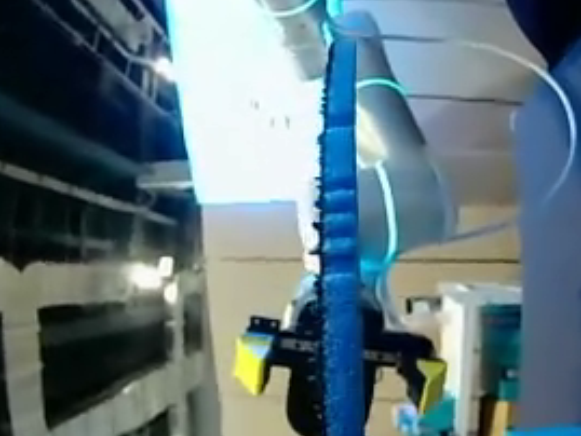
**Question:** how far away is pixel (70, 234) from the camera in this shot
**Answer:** 15.5 ft.

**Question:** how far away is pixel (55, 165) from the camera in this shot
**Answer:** 14.7 ft.

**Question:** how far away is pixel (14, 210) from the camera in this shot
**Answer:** 13.0 ft.

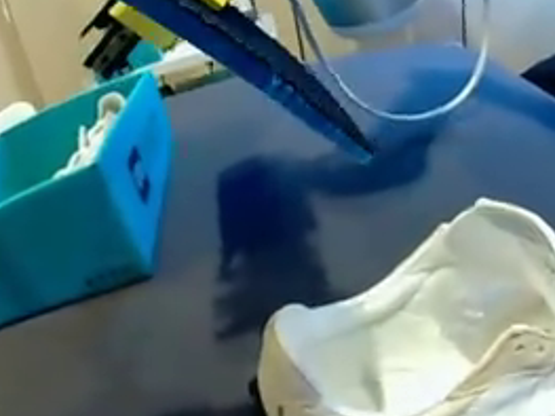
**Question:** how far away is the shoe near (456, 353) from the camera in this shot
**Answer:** 0.8 ft.

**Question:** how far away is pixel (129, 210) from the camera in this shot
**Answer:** 1.4 ft.

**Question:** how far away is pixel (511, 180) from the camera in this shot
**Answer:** 1.5 ft.

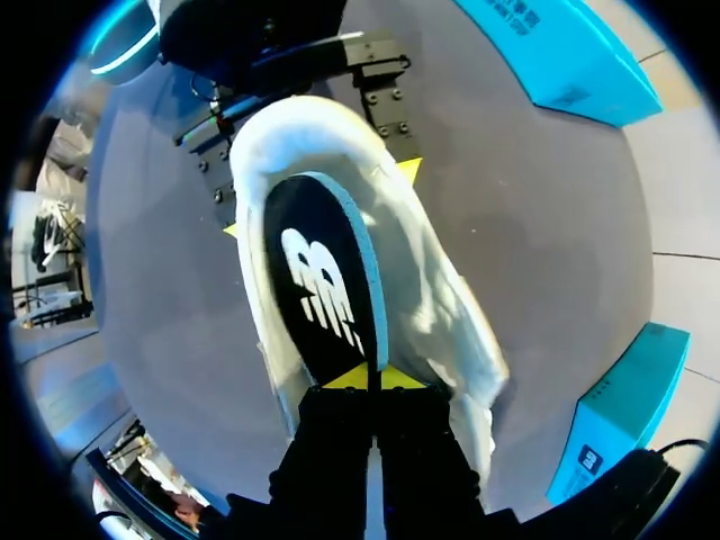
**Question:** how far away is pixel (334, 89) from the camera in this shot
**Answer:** 0.5 ft.

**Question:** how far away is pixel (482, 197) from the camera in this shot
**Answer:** 0.6 ft.

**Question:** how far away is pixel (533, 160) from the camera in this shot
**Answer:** 0.6 ft.

